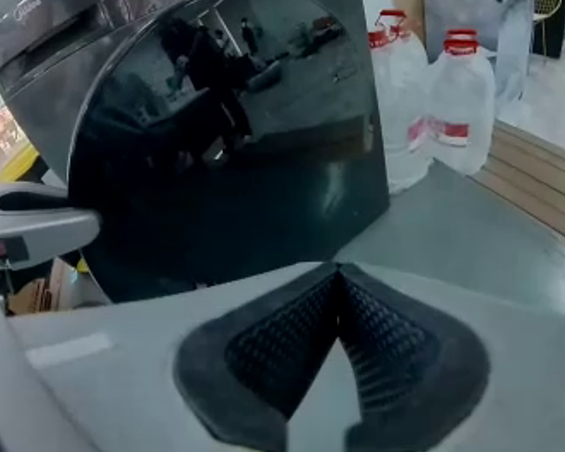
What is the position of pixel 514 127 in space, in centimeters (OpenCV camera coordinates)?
(121.9, -44.0, 94.4)

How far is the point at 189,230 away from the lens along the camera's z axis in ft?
1.621

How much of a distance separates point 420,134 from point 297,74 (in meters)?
0.478

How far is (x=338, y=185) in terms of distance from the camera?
584mm

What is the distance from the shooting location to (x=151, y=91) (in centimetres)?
31.5

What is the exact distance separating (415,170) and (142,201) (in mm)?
727

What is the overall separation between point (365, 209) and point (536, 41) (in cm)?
251.2

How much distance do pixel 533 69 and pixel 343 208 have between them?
2286mm

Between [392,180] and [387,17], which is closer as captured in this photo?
[387,17]

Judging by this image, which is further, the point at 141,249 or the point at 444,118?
the point at 444,118

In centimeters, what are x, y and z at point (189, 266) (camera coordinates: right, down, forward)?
(-18.9, 8.6, 55.2)

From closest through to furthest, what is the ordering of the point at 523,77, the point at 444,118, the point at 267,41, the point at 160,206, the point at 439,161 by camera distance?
the point at 267,41, the point at 160,206, the point at 444,118, the point at 439,161, the point at 523,77

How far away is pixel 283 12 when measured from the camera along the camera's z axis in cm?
29.1

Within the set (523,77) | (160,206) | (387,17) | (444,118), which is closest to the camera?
(160,206)

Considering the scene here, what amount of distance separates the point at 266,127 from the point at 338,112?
147mm

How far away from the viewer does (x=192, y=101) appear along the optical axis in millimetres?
344

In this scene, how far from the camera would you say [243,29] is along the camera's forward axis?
0.294 meters

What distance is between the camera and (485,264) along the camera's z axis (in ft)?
1.844

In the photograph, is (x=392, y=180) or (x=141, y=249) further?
(x=392, y=180)

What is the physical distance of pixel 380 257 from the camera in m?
0.695

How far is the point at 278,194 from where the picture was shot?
525mm

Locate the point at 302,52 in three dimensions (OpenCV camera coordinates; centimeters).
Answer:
(2.1, -27.0, 34.4)

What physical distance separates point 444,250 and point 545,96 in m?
1.669
